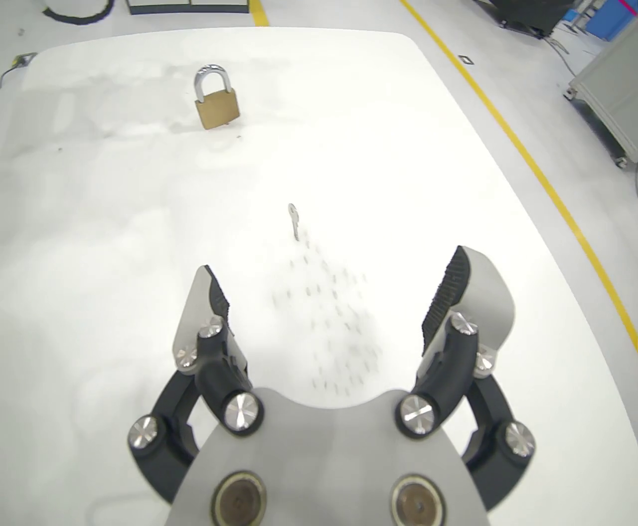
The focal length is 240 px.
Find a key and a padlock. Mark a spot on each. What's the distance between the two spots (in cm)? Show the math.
Key: at (295, 221), depth ≈ 24.1 cm
Padlock: at (218, 105), depth ≈ 24.8 cm
Gap across the image ≈ 15.6 cm
Depth gap = 24.8 − 24.1 = 0.7 cm
Total distance = √(gap across the image² + depth gap²) = √(15.6² + 0.7²) = 15.6 cm
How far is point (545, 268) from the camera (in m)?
0.284
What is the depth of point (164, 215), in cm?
22.3
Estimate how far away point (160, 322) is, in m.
0.190
